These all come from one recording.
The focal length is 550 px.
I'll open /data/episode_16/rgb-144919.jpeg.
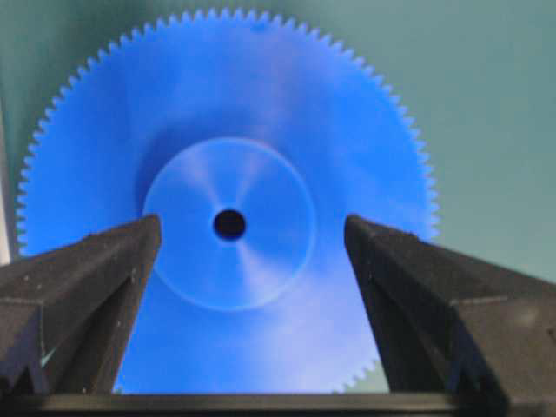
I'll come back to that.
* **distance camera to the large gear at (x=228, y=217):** 187 mm.
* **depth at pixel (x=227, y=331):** 186 mm.
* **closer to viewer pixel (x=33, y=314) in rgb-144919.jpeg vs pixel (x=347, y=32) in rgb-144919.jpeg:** Pixel (x=33, y=314) in rgb-144919.jpeg.
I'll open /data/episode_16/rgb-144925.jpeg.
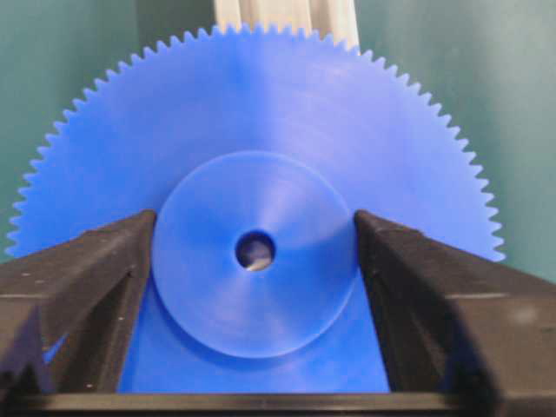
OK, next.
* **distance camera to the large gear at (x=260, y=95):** 159 mm.
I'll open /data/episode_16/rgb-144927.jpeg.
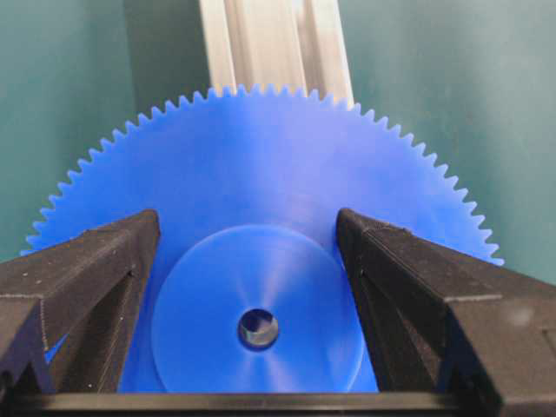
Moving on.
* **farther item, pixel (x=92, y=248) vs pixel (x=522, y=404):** Pixel (x=92, y=248).
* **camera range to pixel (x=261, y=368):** 146 mm.
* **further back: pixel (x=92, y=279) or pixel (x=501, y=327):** Pixel (x=92, y=279).
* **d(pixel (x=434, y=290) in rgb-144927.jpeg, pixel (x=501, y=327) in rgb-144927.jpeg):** 13 mm.
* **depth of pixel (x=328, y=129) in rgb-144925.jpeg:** 159 mm.
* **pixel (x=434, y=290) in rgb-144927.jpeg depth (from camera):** 87 mm.
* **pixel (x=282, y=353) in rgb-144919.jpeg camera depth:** 187 mm.
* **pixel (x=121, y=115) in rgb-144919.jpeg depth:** 183 mm.
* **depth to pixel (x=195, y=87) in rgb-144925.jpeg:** 158 mm.
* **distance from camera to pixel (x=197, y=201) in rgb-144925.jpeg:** 152 mm.
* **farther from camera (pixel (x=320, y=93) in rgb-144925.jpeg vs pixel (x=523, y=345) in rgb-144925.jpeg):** Pixel (x=320, y=93) in rgb-144925.jpeg.
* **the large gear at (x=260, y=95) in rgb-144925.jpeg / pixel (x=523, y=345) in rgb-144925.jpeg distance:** 106 mm.
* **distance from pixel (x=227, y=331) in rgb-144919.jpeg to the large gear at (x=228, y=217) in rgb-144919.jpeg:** 38 mm.
